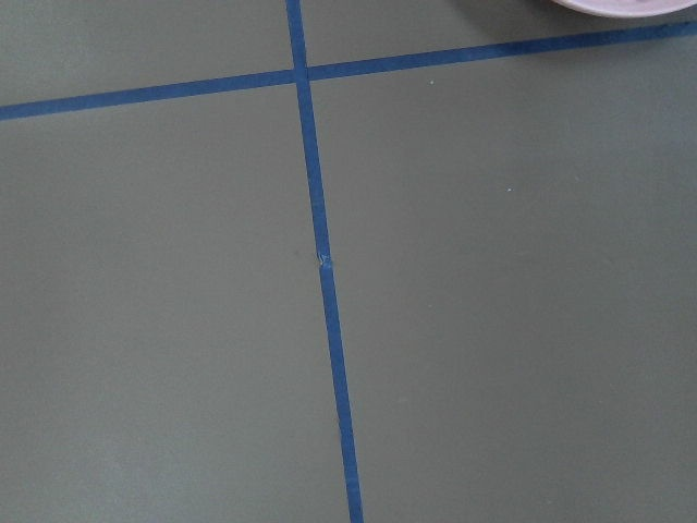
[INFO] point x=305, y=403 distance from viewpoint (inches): 14.9
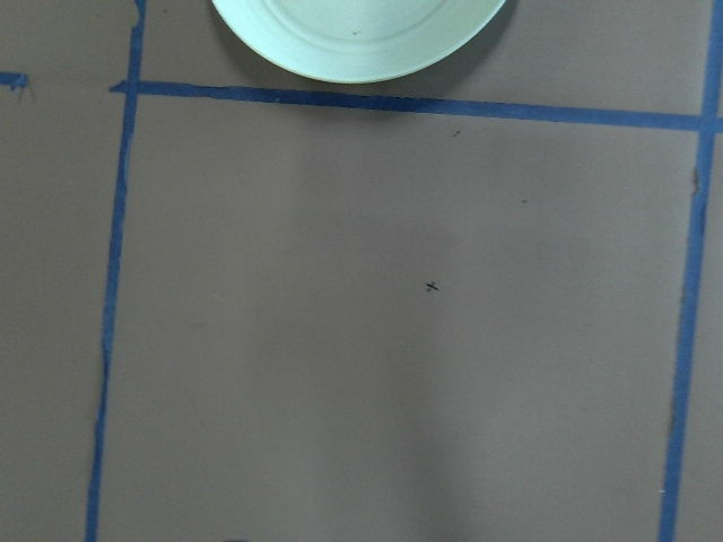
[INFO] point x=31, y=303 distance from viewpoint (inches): 16.0
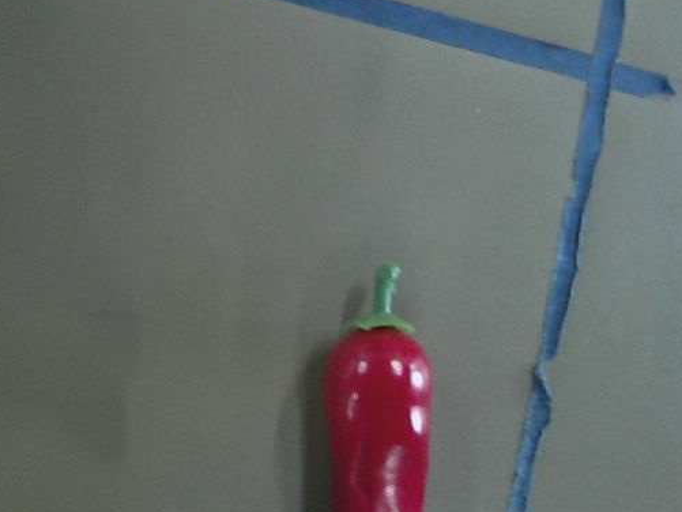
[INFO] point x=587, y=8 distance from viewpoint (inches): 8.9
